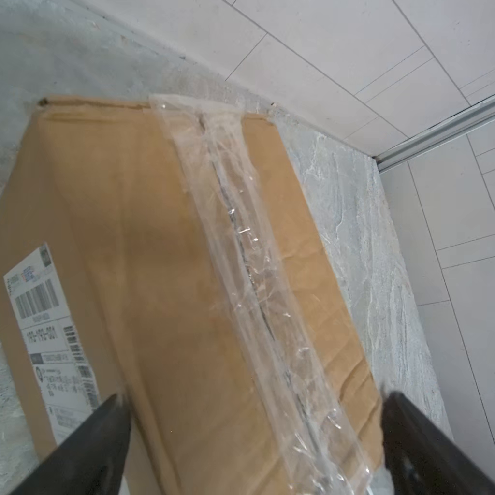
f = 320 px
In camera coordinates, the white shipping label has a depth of 5.2 in.
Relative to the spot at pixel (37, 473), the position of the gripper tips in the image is higher.
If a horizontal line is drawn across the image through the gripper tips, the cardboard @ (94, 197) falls above it.
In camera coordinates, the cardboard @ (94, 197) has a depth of 4.3 in.
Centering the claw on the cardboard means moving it 2.1 in left and 1.8 in up.
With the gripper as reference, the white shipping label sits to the left.
